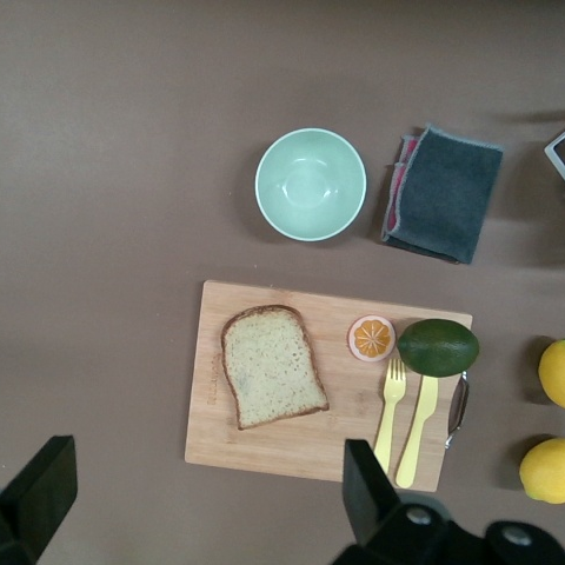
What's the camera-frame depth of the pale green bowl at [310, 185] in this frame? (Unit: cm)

In this image, the depth of the pale green bowl at [310, 185] is roughly 54.0 centimeters.

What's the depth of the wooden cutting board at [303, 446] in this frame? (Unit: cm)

In this image, the depth of the wooden cutting board at [303, 446] is roughly 58.6 centimeters.

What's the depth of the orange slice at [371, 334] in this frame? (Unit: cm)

In this image, the depth of the orange slice at [371, 334] is roughly 55.6 centimeters.

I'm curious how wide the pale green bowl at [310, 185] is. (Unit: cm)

From the image, the width of the pale green bowl at [310, 185] is estimated at 12.3 centimeters.

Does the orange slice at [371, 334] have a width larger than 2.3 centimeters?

Yes

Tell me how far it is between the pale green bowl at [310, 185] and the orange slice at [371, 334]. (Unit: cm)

The estimated distance from the orange slice at [371, 334] to the pale green bowl at [310, 185] is 19.6 centimeters.

